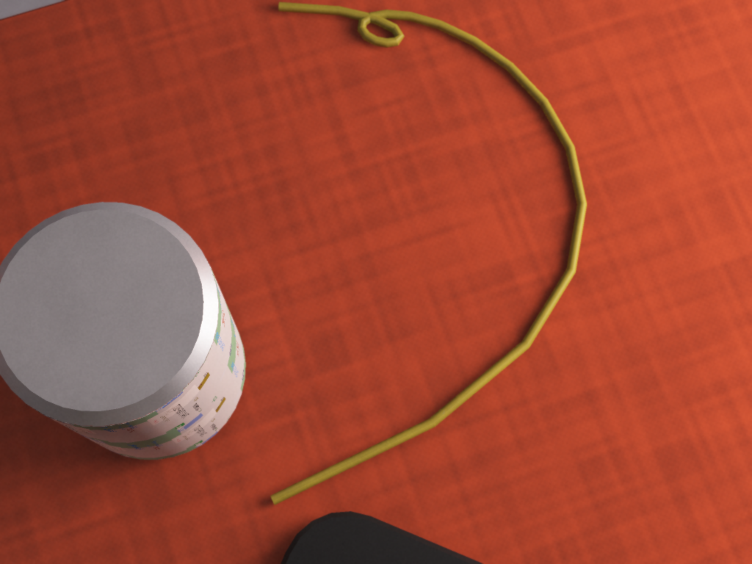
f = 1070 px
The vector from the can at <120, 330> to the spot at <128, 449> has a length of 8cm.
Checking the spot at <582, 258> against the spot at <147, 394>, the farther from the camera turns out to be the spot at <582, 258>.
In camera coordinates, the can at <120, 330> has a depth of 34cm.
The nearer to the camera, of the spot at <128, 449> and the spot at <252, 136>, is the spot at <128, 449>.
